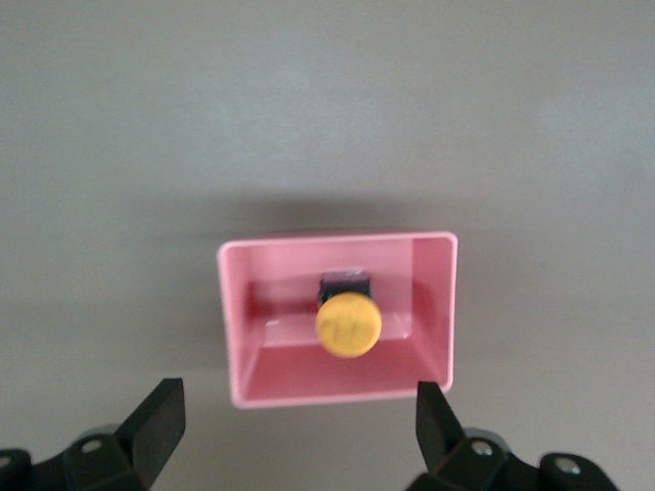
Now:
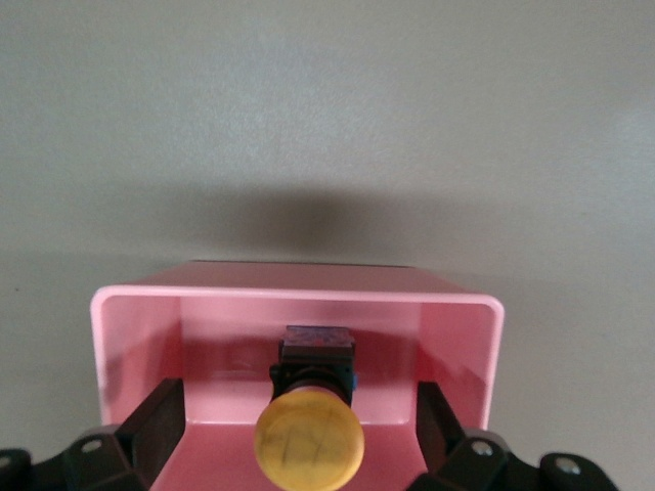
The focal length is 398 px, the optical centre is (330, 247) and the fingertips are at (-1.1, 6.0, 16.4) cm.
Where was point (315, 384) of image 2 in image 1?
[349, 294]
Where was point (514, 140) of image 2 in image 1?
[466, 136]
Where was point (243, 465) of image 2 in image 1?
[301, 365]
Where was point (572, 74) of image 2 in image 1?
[501, 88]
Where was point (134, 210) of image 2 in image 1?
[217, 202]
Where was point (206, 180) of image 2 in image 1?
[263, 178]
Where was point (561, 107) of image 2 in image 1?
[496, 111]
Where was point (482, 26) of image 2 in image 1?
[438, 61]
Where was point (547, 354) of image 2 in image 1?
[501, 282]
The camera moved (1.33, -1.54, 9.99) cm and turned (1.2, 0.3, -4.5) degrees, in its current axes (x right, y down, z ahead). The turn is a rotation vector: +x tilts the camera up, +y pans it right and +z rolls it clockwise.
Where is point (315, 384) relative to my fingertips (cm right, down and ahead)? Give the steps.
In image 1: (349, 294)
Lens distortion: small
Without the rotation = (349, 294) rotated by (-1.2, -0.3, 4.5) degrees = (343, 304)
Shift in y = 304 - 384 = -80 px
Pixels from centre = 304 - 247 = 57 px
Depth = (focal length * move down - pixels from centre * move ahead) / shift = (398 * (-1.54) - 57 * 9.99) / (-80) = (-612.92 - 569.43) / (-80) = -1182.35 / (-80) = 14.8 cm
Right of the camera = (x - centre x) * depth / focal length = (315 - 330) * 14.8 / 398 = -0.6 cm
Down from the camera = (y - centre y) * depth / focal length = (384 - 247) * 14.8 / 398 = 5.1 cm
From the fingertips = (right, down, depth) - fingertips = (-0.6, 5.1, 14.8) - (-1.1, 6.0, 16.4) = (0.5, -0.9, -1.6) cm
Between the fingers? yes
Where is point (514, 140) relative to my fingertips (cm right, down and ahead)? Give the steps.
In image 1: (466, 136)
Lens distortion: small
Without the rotation = (466, 136) rotated by (-1.2, -0.3, 4.5) degrees = (471, 156)
Shift in x = 471 - 514 = -43 px
Pixels from centre = 471 - 330 = 141 px
Depth = (focal length * move right - pixels from centre * move ahead) / shift = (398 * 1.33 - 141 * 9.99) / (-43) = (529.34 - 1408.59) / (-43) = -879.25 / (-43) = 20.4 cm
Right of the camera = (x - centre x) * depth / focal length = (514 - 330) * 20.4 / 398 = 9.4 cm
Down from the camera = (y - centre y) * depth / focal length = (140 - 247) * 20.4 / 398 = -5.5 cm
From the fingertips = (right, down, depth) - fingertips = (9.4, -5.5, 20.4) - (-1.1, 6.0, 16.4) = (10.5, -11.5, 4.0) cm
Between the fingers? no
